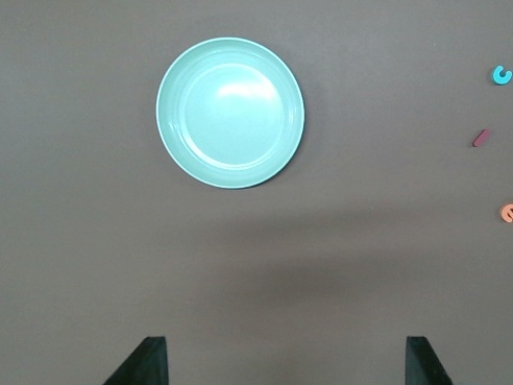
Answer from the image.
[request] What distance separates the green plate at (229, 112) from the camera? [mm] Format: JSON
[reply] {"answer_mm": 555}
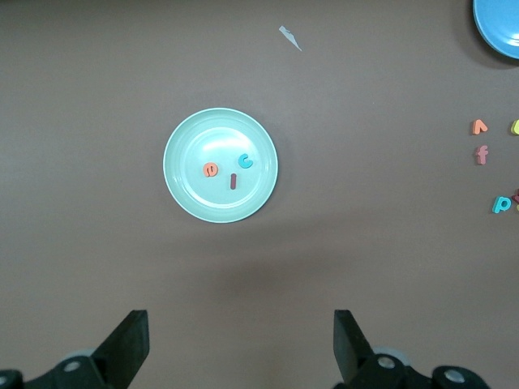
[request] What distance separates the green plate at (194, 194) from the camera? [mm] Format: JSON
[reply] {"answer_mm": 563}
